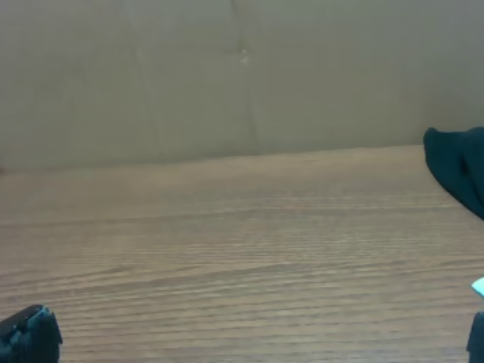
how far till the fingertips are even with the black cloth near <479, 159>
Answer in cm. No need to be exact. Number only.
37
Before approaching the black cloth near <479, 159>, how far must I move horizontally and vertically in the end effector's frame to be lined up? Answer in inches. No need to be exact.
9 to the right and 5 down
